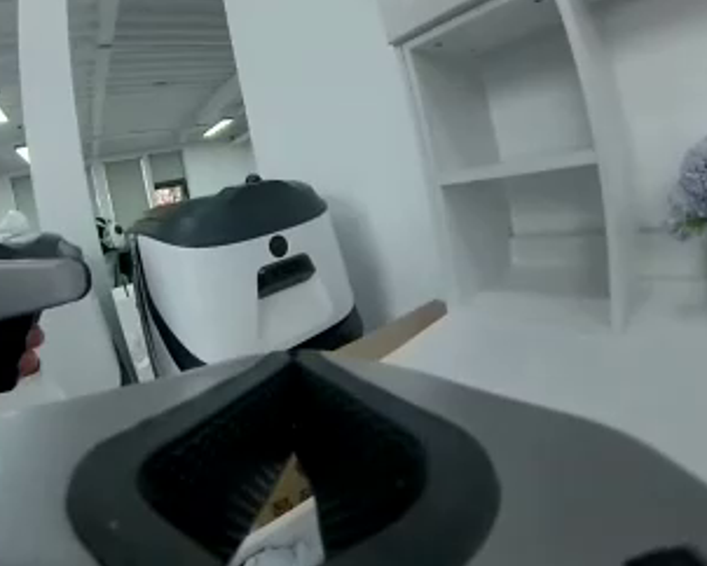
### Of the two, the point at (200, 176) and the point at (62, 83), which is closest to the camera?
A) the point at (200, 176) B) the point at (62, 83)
B

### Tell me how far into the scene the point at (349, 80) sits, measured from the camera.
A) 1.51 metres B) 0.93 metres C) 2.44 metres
B

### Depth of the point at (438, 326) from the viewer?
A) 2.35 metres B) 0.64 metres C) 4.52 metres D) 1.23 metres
B

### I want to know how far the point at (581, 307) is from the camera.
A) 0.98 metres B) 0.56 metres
B

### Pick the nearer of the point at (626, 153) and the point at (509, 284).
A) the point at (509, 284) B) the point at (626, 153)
B

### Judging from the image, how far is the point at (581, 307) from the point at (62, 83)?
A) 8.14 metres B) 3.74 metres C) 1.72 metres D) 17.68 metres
C

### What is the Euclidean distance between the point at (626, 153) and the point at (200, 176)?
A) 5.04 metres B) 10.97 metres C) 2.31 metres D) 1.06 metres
A

